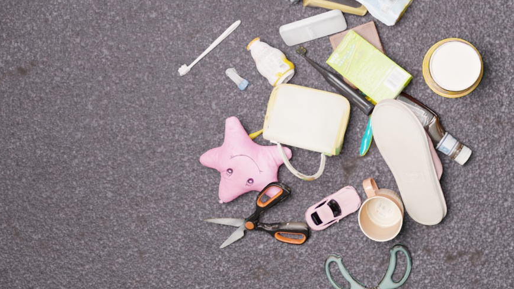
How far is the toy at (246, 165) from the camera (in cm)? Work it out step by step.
Edges: (225, 119), (260, 191)
True size: about 16.5 cm
Size in the image = sqrt((260 - 225)^2 + (191 - 119)^2) = 80 px
Focal length: about 540 px
Distance = focal length * true size / size in the image = 540 * 16.5 / 80 = 111.4 cm
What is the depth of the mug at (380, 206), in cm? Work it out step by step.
Edges: (372, 178), (373, 240)
True size: about 12.2 cm
Size in the image = sqrt((373 - 372)^2 + (240 - 178)^2) = 62 px
Distance = focal length * true size / size in the image = 540 * 12.2 / 62 = 106.3 cm
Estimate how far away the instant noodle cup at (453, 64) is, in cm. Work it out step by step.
Edges: (422, 68), (483, 68)
True size: about 11.7 cm
Size in the image = 483 - 422 = 61 px
Distance = focal length * true size / size in the image = 540 * 11.7 / 61 = 103.6 cm
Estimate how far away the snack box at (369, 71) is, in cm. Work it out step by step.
Edges: (337, 45), (399, 94)
True size: about 15.6 cm
Size in the image = sqrt((399 - 337)^2 + (94 - 45)^2) = 79 px
Distance = focal length * true size / size in the image = 540 * 15.6 / 79 = 106.6 cm
